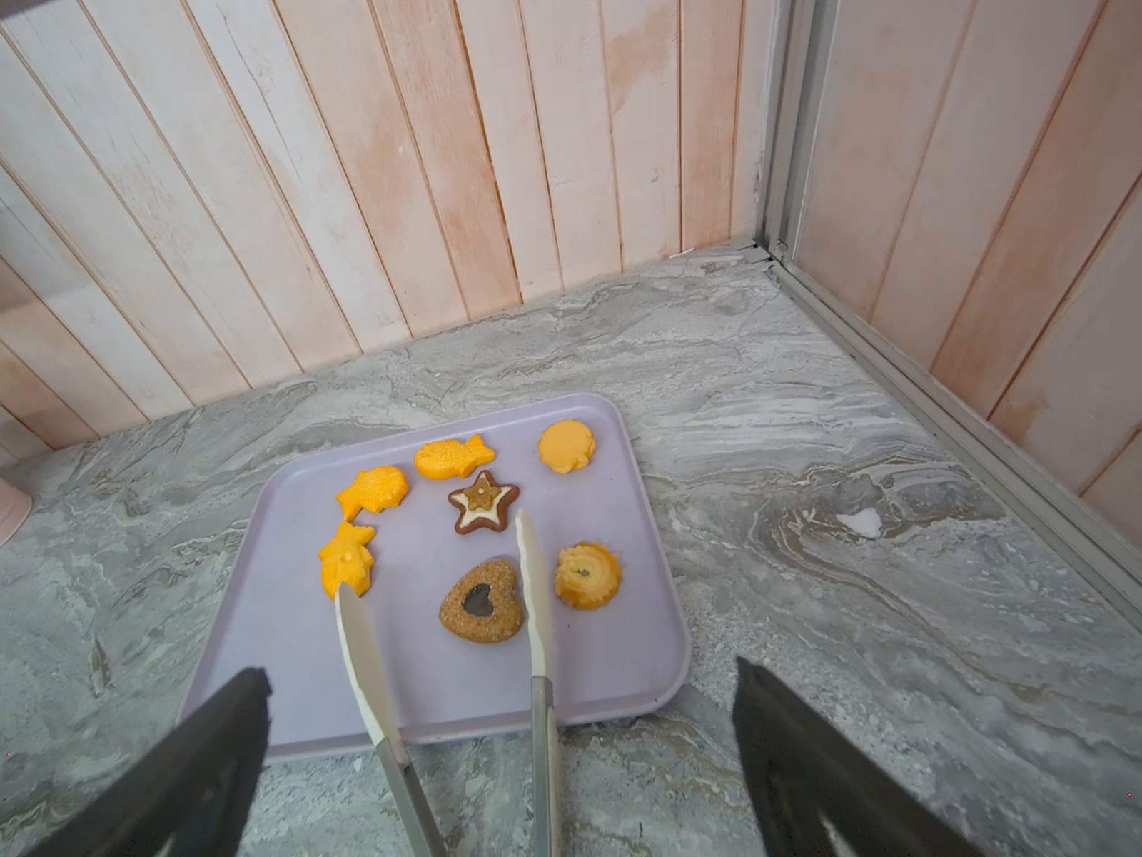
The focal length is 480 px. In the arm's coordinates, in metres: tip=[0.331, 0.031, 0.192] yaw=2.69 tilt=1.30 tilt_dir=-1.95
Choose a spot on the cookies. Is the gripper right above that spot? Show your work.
Cookies: at (481, 608)
Spot straight below the gripper: below the image
Error right in the image ≈ -0.071 m
Error up in the image ≈ 0.114 m
Image right, in the arm's axes = (cos(yaw), sin(yaw)) = (cos(2.69), sin(2.69)) = (-0.900, 0.436)
Image up, in the arm's axes = (-sin(yaw), cos(yaw)) = (-0.436, -0.900)
Move = error right · image right + error up · image up = -0.071 · (-0.900, 0.436) + 0.114 · (-0.436, -0.900) = (0.014, -0.134) m
New position = tip + move = (0.331, 0.031) + (0.014, -0.134) = (0.345, -0.103) m
Distance to move = √(0.014² + (-0.134)²) = 0.135 m
Lined up (within 0.02 m)? 0.135 ≥ 0.02, so no
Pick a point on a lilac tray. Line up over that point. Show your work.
Lilac tray: at (634, 669)
Spot straight below the gripper: below the image
Error right in the image ≈ 0.017 m
Error up in the image ≈ 0.073 m
Image right, in the arm's axes = (cos(yaw), sin(yaw)) = (cos(2.69), sin(2.69)) = (-0.900, 0.436)
Image up, in the arm's axes = (-sin(yaw), cos(yaw)) = (-0.436, -0.900)
Move = error right · image right + error up · image up = 0.017 · (-0.900, 0.436) + 0.073 · (-0.436, -0.900) = (-0.047, -0.058) m
New position = tip + move = (0.331, 0.031) + (-0.047, -0.058) = (0.284, -0.027) m
Distance to move = √((-0.047)² + (-0.058)²) = 0.075 m
Lined up already (within 0.02 m)? 0.075 ≥ 0.02, so no
